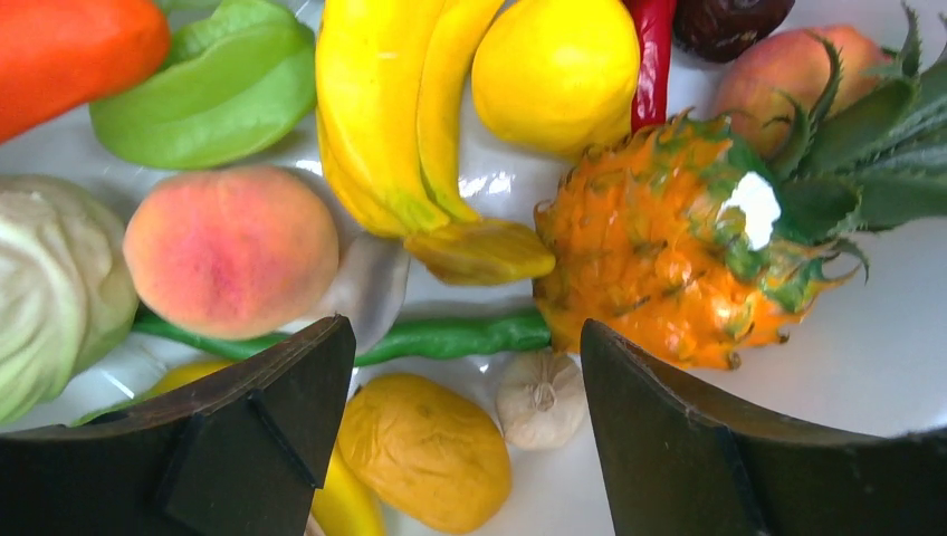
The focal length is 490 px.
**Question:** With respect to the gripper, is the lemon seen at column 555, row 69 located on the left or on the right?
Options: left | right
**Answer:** right

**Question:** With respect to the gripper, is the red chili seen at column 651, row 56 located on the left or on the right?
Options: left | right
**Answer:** right

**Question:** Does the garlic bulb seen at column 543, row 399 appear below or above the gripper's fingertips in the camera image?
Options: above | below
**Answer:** below

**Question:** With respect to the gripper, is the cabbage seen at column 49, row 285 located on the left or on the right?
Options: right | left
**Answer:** left

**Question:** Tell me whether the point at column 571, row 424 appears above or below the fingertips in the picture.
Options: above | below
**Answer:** below

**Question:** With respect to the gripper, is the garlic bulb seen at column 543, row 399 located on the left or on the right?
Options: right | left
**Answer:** right

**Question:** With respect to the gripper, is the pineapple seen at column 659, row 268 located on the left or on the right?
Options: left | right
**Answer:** right

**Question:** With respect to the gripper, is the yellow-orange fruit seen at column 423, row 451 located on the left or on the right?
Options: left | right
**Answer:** left

